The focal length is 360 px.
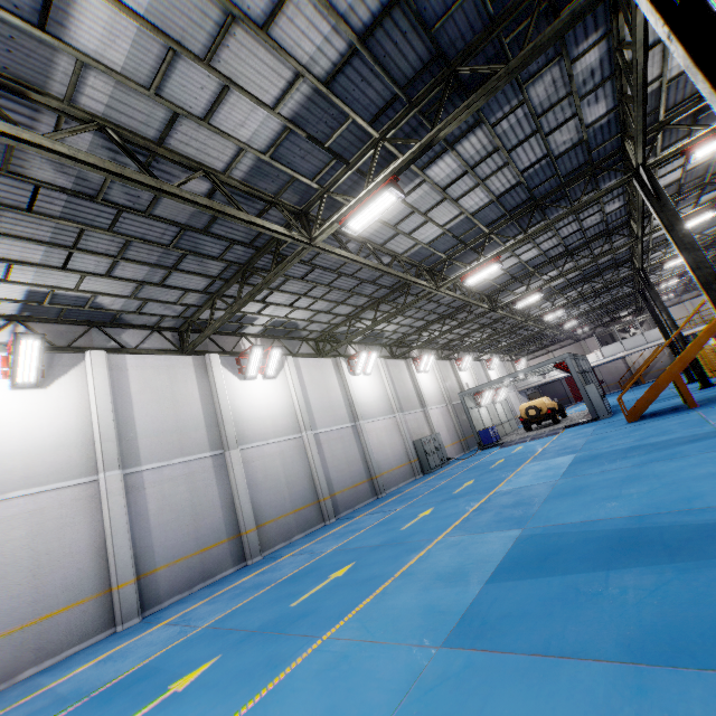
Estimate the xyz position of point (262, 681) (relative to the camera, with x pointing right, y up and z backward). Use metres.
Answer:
(-1.29, -4.37, -4.83)

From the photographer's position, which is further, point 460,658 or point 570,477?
point 570,477

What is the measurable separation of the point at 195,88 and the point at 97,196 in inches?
127

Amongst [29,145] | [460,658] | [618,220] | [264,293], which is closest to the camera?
[460,658]

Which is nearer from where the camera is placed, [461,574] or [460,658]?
[460,658]

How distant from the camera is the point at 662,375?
17938 millimetres

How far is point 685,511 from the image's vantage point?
5875 millimetres

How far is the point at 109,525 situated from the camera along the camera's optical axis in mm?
10055

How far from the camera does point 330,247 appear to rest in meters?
10.3

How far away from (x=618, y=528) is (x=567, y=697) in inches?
156

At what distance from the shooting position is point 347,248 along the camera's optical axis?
11.0 meters

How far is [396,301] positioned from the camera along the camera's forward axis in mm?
18594

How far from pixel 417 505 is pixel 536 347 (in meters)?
45.3

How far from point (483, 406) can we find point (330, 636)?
87.5 ft

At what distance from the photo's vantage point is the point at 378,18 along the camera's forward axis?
19.8 feet

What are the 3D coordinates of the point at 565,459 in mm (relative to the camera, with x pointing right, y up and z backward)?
(7744, -3778, -13359)

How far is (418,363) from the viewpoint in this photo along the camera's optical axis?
93.6ft

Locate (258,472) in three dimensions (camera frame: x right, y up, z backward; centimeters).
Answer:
(-397, -460, -1436)

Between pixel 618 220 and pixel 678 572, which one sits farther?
pixel 618 220

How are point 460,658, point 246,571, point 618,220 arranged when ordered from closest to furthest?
1. point 460,658
2. point 246,571
3. point 618,220

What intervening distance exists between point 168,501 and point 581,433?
19.3 metres

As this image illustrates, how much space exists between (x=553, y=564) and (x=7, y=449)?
1271cm

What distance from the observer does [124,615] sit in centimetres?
953
